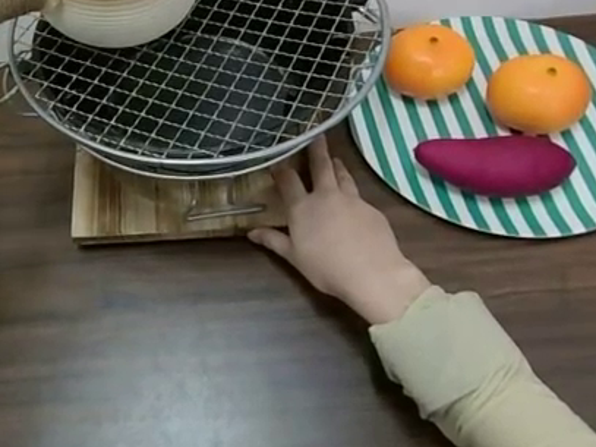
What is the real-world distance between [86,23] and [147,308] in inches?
9.94

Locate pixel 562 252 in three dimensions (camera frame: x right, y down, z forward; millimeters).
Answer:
(192, 20, 578)

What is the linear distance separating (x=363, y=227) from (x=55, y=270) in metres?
0.248

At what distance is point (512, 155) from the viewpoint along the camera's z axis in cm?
55.9

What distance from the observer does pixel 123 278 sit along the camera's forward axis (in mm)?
547

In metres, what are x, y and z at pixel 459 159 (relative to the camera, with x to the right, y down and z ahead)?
(0.119, -0.056, 0.555)

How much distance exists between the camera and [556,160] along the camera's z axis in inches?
22.42

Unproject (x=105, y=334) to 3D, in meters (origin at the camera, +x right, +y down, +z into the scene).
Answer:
(-0.147, 0.095, 0.524)

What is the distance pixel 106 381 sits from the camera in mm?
508

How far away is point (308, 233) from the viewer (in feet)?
1.643

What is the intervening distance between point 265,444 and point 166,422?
69 mm

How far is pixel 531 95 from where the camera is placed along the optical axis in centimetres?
58.7

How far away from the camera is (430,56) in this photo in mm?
600

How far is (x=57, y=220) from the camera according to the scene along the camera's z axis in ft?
1.836

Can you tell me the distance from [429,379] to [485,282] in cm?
16.3

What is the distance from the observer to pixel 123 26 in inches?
16.14
